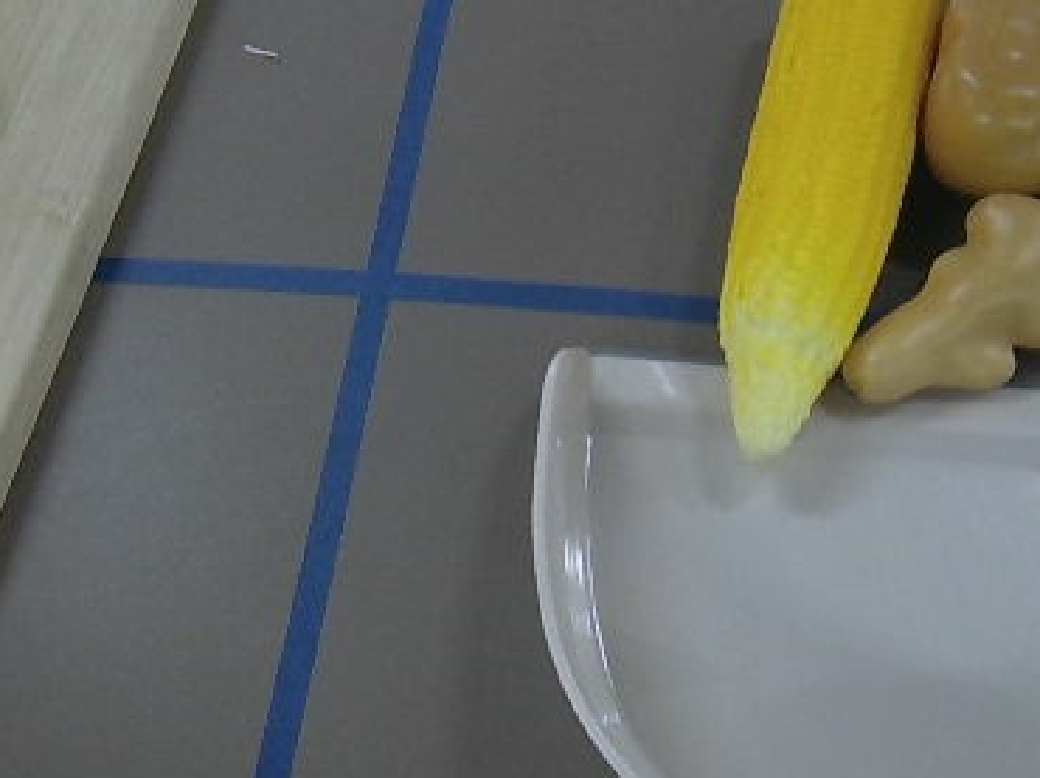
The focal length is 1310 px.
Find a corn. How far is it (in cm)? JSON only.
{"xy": [830, 155], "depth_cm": 37.0}
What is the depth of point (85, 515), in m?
0.40
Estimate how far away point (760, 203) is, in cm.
37.4
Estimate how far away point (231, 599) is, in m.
0.39
